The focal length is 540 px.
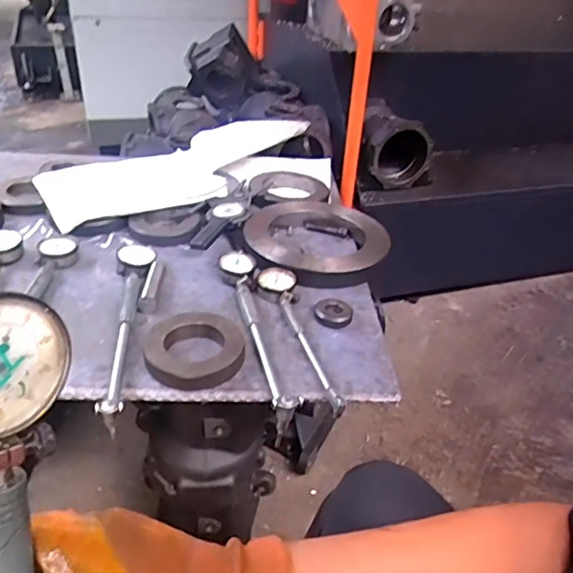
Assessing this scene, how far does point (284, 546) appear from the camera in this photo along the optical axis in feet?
0.948

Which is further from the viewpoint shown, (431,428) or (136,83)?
(136,83)

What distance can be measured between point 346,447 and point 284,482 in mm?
194

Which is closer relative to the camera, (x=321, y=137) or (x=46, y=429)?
(x=46, y=429)

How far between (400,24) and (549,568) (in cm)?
144.2

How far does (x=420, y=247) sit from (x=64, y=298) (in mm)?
1187

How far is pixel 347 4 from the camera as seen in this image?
128.1cm

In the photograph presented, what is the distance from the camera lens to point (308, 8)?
1.712 m

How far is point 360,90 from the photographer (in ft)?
4.231

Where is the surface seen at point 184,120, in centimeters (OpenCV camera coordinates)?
(-26.7, -43.4, 143.1)

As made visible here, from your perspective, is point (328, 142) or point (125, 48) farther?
point (125, 48)

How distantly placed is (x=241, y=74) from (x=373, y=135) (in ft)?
1.339

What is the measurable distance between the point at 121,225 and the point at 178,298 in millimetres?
216

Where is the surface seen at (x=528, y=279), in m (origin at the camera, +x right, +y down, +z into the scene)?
(0.794, -0.024, 1.779)

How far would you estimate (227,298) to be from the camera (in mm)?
773

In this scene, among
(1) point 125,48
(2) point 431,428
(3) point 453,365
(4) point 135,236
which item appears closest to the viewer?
(4) point 135,236

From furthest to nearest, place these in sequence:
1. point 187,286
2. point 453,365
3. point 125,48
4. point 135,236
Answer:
point 125,48 → point 453,365 → point 135,236 → point 187,286

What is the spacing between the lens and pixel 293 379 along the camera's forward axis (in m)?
0.644

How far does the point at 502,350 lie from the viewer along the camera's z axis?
1.463m

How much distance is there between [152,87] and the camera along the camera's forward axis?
2095 mm

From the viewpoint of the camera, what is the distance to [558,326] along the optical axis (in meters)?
1.549

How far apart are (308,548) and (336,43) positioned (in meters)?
1.459

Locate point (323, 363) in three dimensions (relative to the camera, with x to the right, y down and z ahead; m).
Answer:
(0.046, 0.094, 0.663)
